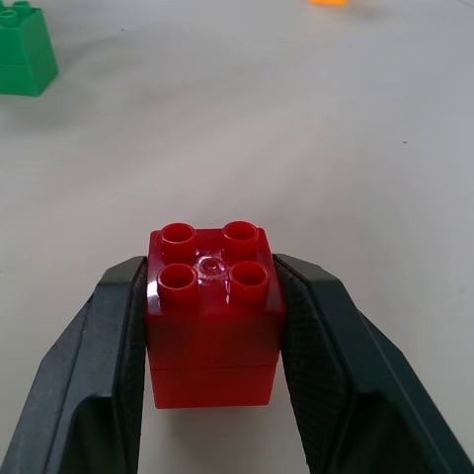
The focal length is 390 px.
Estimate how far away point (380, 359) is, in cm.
6.0
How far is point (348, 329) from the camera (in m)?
0.064
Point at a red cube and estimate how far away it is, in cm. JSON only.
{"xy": [211, 315], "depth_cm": 8.0}
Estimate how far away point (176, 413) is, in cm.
10.7
